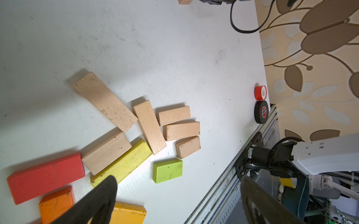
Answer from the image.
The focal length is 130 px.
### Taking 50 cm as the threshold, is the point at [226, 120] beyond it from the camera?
no

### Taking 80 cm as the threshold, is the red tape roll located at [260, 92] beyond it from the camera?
no

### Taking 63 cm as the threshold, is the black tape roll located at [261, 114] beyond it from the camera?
no

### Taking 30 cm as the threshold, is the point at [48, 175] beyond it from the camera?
no

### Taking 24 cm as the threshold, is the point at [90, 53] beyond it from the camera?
no

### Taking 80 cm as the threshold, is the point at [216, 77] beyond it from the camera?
no

